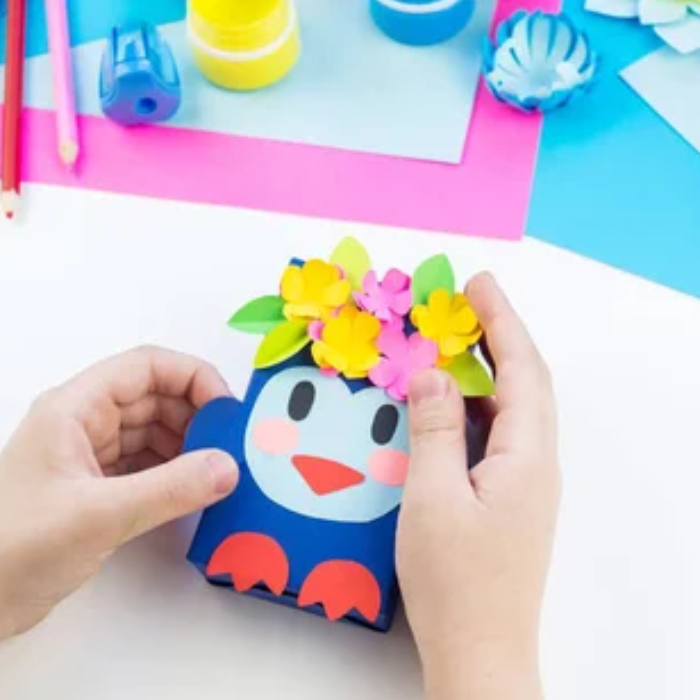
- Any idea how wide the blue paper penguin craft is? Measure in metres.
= 0.06
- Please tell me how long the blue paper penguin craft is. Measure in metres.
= 0.12
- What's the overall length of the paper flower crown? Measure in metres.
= 0.08
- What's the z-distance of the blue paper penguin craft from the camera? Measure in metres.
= 0.63
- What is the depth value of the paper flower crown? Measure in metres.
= 0.64
